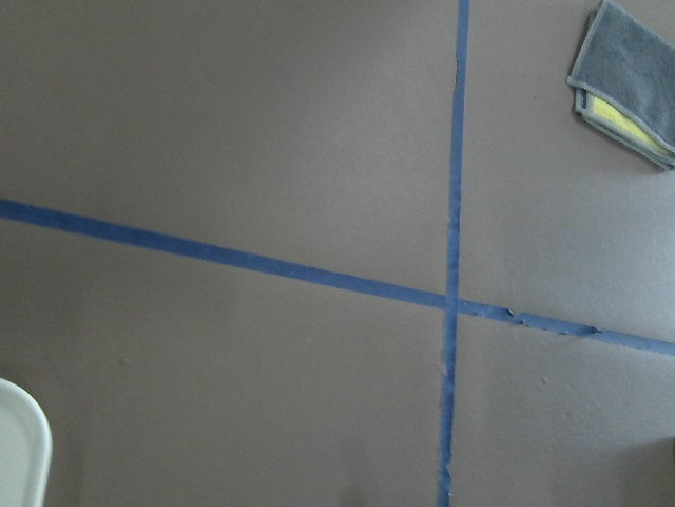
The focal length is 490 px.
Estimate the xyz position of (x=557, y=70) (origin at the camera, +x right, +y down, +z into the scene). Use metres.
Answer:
(0.193, -0.163, 0.430)

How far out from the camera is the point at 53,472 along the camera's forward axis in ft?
0.79

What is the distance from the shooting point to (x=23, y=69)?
0.28m

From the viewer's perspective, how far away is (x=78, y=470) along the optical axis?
0.803 ft

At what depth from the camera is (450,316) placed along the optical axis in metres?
0.34

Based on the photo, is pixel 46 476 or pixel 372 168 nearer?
pixel 46 476

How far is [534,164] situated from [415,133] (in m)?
0.11

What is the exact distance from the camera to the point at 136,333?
0.878ft

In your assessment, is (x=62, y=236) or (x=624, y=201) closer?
(x=62, y=236)

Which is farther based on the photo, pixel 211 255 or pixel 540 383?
pixel 540 383

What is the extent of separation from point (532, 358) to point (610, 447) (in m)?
0.09

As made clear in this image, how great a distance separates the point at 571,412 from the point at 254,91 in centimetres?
31.7

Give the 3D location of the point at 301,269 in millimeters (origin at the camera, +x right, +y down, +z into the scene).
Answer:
(-23, 8, 308)

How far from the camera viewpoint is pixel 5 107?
268 mm

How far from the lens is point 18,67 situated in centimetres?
27.5

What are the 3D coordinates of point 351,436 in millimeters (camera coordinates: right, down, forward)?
(8, 109, 297)

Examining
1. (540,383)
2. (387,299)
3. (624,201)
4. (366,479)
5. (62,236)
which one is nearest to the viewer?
(62,236)

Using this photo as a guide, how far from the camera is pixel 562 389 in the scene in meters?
0.36

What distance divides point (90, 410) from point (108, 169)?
0.433ft

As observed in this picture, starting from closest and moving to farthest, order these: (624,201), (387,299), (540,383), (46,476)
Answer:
(46,476), (387,299), (540,383), (624,201)

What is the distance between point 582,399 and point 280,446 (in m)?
0.23

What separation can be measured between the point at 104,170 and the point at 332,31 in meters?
0.19

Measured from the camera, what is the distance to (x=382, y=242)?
332 millimetres
